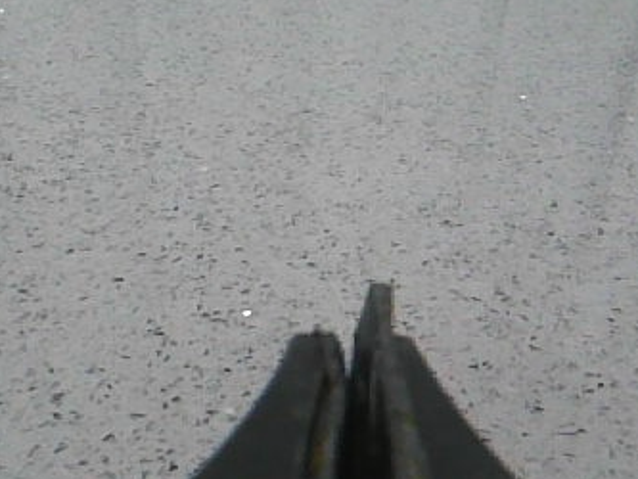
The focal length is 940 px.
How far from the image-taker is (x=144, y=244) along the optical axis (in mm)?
281

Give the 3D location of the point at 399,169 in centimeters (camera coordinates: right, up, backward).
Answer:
(2.8, 2.5, -33.0)

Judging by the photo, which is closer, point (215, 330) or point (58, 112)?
point (215, 330)

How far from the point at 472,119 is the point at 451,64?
6.3 cm

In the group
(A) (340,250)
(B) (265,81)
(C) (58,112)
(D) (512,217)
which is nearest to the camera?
(A) (340,250)

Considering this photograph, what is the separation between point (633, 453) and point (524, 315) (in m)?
0.054

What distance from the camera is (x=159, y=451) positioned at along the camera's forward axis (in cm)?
20.9

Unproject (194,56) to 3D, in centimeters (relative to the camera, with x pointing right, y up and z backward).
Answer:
(-5.6, 8.2, -42.0)

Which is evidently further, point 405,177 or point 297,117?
point 297,117

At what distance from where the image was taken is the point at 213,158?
0.332m

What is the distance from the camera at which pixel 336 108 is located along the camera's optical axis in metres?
0.375

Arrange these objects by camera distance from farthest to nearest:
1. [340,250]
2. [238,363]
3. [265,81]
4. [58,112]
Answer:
[265,81] → [58,112] → [340,250] → [238,363]

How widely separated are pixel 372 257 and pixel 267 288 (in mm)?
35

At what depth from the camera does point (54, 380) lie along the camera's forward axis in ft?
0.746

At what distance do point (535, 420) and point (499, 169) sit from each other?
13.2 cm

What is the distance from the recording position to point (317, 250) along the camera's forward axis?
28.2 centimetres

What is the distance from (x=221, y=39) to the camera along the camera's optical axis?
0.442 m

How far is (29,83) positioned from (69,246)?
0.428ft

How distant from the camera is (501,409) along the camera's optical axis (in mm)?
223

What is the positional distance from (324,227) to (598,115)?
0.489ft

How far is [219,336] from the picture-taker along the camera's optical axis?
0.800ft

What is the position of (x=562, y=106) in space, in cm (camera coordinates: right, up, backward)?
(10.2, 5.6, -38.7)
